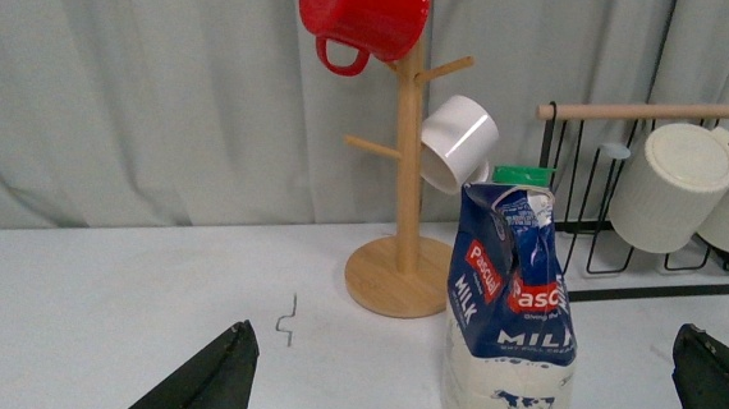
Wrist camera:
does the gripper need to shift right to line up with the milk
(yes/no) Yes.
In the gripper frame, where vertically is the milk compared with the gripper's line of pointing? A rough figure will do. 5 inches down.
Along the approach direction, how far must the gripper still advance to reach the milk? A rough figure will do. Roughly 5 inches.
